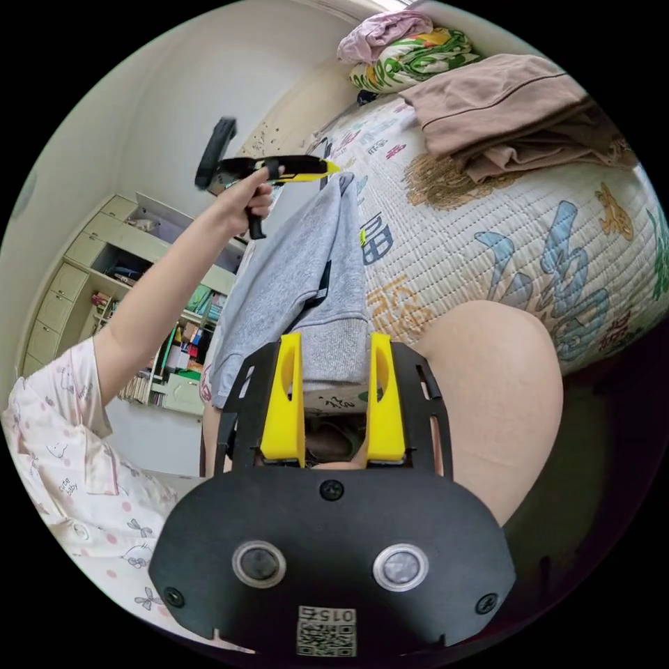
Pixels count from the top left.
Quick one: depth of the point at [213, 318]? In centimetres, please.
251.6 centimetres
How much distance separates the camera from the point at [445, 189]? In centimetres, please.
15.2 centimetres
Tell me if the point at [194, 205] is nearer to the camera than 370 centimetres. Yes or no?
yes
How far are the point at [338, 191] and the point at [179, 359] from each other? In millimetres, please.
2917 millimetres
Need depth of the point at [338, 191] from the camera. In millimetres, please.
293 millimetres
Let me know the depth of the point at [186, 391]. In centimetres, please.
195.5 centimetres
